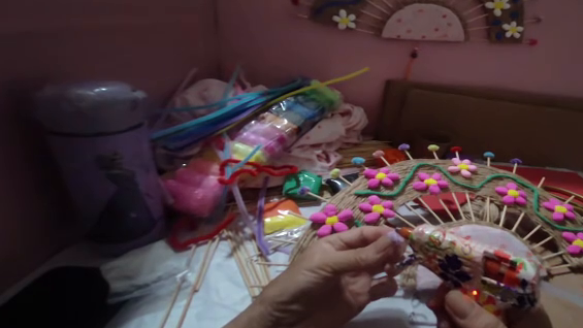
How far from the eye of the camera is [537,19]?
42.4 centimetres

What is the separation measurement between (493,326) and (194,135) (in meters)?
0.380

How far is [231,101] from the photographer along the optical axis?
0.500 metres

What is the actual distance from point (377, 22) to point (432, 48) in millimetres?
116

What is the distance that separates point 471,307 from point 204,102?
1.454ft

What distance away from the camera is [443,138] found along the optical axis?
21.77 inches

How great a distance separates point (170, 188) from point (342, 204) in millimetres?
195

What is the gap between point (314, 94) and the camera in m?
0.539

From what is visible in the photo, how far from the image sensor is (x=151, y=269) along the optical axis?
1.281 ft

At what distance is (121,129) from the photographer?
0.329 meters

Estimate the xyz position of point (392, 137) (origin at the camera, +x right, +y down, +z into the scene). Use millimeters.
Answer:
(194, -67, 616)

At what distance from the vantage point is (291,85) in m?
0.562

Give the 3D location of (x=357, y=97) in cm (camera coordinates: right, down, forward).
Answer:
(12.1, -16.8, 60.4)

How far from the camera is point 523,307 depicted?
0.177 metres

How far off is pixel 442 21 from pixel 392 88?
18.1 cm

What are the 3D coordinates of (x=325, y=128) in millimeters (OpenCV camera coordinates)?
(56, -78, 544)

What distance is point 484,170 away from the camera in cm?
41.0
